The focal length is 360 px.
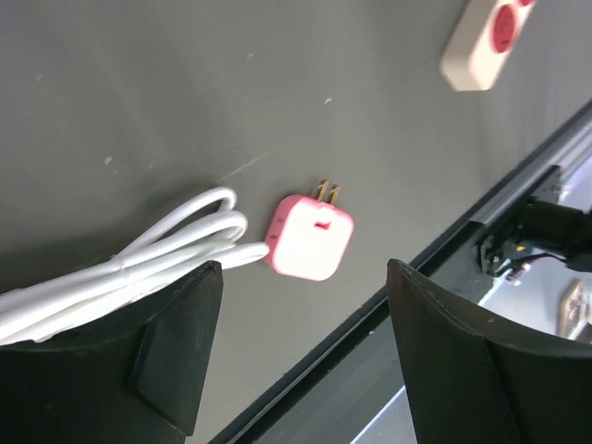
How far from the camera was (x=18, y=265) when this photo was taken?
17.7 centimetres

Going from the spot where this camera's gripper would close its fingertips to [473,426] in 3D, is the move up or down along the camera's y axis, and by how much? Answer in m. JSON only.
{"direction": "down", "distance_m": 0.023}

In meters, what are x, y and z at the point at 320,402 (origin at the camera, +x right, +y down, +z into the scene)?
(0.019, 0.178, 0.354)

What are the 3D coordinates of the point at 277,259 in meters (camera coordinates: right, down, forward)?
(-0.016, 0.026, 0.251)

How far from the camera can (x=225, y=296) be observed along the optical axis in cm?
25.5

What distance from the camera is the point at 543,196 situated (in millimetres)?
501

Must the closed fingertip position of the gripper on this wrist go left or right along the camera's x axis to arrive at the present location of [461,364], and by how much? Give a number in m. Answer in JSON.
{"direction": "right", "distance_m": 0.034}

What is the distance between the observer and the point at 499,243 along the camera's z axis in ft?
1.514

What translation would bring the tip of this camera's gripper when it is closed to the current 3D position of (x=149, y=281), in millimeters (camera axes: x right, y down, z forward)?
(-80, 12, 38)

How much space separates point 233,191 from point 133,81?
8.4 cm

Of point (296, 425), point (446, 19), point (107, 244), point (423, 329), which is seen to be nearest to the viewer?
point (423, 329)

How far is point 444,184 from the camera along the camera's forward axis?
0.371m

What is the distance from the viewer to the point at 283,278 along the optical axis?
282 mm

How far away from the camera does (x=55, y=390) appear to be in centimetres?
5.4

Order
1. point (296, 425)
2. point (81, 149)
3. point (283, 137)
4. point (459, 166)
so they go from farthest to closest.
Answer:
point (459, 166)
point (296, 425)
point (283, 137)
point (81, 149)

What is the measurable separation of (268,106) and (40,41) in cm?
11.9

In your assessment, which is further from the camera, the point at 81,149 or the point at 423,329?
the point at 81,149

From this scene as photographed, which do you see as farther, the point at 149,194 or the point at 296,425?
the point at 296,425

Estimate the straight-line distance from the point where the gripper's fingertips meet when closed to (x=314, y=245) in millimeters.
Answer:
118

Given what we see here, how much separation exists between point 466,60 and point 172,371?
1.029 feet

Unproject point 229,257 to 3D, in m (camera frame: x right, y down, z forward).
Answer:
(-0.040, 0.020, 0.206)

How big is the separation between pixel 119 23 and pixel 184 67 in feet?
0.115

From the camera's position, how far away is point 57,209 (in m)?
0.180

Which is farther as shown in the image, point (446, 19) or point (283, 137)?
point (446, 19)

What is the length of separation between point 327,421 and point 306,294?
0.161m

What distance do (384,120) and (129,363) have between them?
268 millimetres

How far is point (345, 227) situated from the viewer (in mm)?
281
